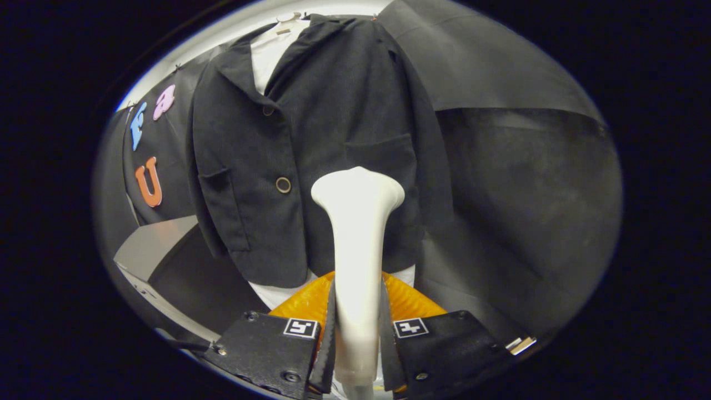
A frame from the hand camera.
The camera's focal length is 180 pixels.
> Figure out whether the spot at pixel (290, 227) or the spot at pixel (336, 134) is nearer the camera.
The spot at pixel (336, 134)
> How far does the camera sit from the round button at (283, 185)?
23.5 cm
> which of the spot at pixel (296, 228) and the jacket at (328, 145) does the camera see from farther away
The spot at pixel (296, 228)
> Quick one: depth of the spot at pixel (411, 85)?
21.6 cm
